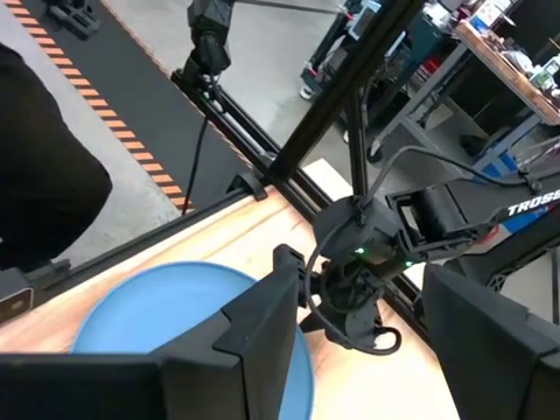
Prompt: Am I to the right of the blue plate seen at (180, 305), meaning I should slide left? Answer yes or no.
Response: Yes

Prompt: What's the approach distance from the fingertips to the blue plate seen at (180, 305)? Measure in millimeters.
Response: The blue plate seen at (180, 305): 286 millimetres.

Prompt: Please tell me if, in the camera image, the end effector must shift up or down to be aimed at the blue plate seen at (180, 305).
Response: Looks like down.

